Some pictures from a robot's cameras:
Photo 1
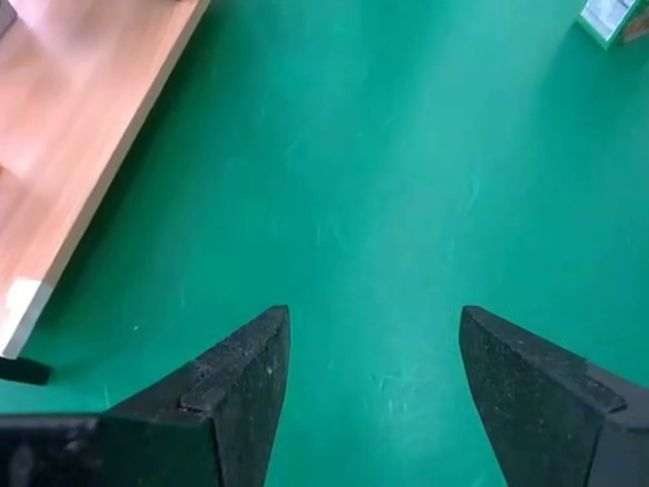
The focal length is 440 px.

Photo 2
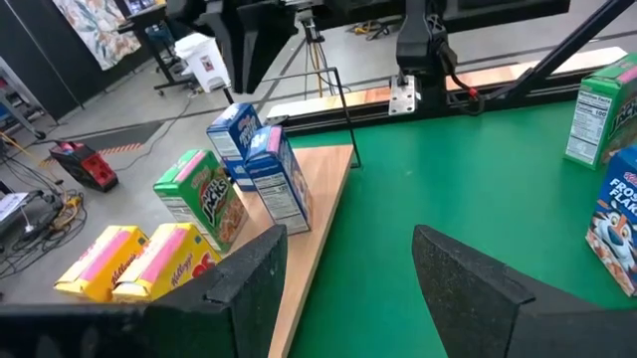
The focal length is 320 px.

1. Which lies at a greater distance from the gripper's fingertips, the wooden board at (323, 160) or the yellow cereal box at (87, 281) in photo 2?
the wooden board
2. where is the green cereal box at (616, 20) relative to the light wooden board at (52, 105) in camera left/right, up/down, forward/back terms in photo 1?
right 42 centimeters, up 9 centimeters and forward 6 centimeters
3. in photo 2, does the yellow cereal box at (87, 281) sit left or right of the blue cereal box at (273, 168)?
left
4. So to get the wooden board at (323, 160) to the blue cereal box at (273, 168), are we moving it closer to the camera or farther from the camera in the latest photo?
closer
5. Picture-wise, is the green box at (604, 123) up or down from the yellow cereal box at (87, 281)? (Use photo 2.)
up
